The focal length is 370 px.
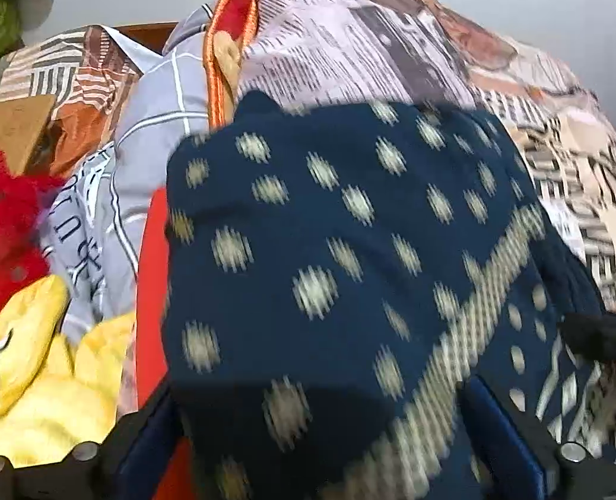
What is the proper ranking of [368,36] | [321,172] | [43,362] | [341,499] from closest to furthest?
[341,499], [321,172], [43,362], [368,36]

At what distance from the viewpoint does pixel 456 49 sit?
1.345 ft

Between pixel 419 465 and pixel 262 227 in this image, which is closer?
pixel 419 465

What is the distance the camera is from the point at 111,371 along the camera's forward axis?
174 mm

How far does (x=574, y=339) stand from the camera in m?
0.14

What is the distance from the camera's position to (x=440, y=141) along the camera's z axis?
139 mm

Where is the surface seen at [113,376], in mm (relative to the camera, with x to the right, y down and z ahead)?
(-109, 67, 171)

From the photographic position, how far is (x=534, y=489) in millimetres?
54

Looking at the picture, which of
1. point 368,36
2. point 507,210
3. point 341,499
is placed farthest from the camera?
point 368,36

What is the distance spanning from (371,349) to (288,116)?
8.1cm

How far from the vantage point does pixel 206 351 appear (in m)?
0.08

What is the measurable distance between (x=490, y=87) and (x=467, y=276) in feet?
1.35

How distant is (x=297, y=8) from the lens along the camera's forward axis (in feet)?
0.90

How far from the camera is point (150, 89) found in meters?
0.26

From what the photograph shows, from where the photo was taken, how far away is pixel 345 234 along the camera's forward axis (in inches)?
4.04

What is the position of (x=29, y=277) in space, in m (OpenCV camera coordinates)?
(-0.215, 0.016, 0.220)

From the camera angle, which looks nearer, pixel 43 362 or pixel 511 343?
pixel 511 343

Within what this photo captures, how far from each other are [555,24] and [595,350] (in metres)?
1.48

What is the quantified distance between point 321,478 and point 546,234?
6.23 inches

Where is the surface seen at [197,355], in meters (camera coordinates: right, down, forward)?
(-0.026, 0.024, 0.079)

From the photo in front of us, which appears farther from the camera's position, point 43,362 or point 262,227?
point 43,362

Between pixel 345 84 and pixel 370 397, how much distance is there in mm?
257

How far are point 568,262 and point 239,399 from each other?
0.18m
